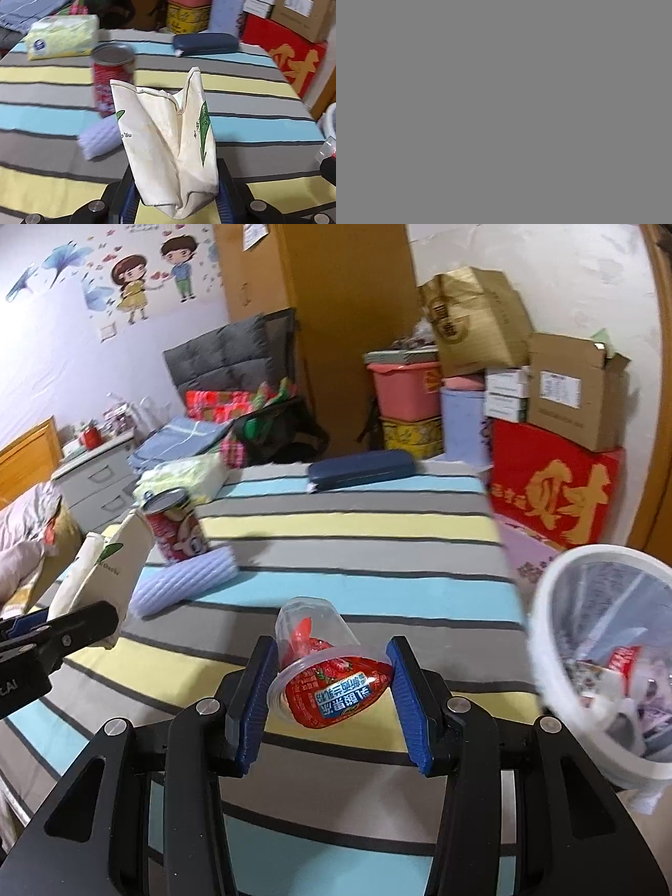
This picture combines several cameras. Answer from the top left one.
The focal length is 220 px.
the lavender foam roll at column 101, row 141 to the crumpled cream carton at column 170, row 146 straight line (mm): 118
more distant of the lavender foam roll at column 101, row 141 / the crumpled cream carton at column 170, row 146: lavender foam roll
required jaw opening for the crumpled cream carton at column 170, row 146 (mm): 44
